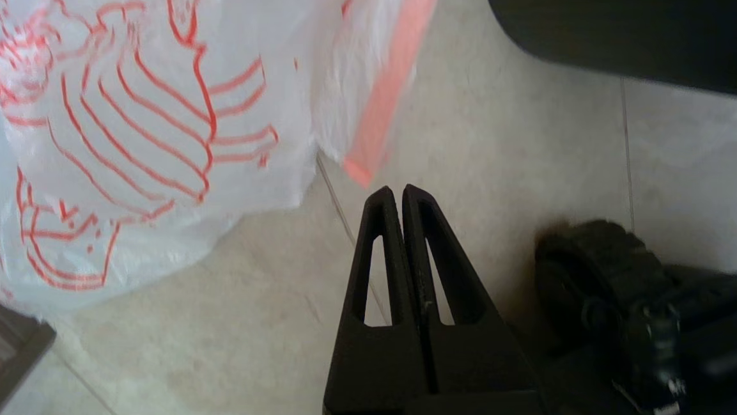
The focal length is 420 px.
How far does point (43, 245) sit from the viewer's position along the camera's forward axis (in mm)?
280

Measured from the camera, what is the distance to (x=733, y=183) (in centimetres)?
48.2

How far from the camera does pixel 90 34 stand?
0.233m

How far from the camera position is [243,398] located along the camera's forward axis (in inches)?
17.98

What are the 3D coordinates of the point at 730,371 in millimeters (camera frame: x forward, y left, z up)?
(237, -207, -94)

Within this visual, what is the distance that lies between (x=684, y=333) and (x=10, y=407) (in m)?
0.598

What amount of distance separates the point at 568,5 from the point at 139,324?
0.448 metres

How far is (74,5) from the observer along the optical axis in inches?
9.73

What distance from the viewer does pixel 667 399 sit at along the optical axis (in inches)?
9.47

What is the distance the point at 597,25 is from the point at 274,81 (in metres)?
0.187

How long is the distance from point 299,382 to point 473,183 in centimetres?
29.0

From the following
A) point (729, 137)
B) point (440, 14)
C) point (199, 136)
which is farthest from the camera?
point (729, 137)

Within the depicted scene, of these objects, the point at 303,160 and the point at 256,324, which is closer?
the point at 303,160

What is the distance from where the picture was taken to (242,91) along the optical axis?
199 mm

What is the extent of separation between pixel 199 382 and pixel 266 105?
1.160ft

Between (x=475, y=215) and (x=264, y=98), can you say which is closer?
(x=264, y=98)

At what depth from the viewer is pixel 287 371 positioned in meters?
0.454

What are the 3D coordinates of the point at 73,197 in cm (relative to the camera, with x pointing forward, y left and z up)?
(26.4, 19.0, 0.6)

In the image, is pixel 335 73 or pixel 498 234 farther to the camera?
pixel 498 234

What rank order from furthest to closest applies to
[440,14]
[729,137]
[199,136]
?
[729,137] > [440,14] > [199,136]

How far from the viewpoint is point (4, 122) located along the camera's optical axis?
0.821ft

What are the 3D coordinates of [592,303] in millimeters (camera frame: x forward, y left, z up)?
(287, -155, -67)

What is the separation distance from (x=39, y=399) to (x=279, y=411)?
244 millimetres
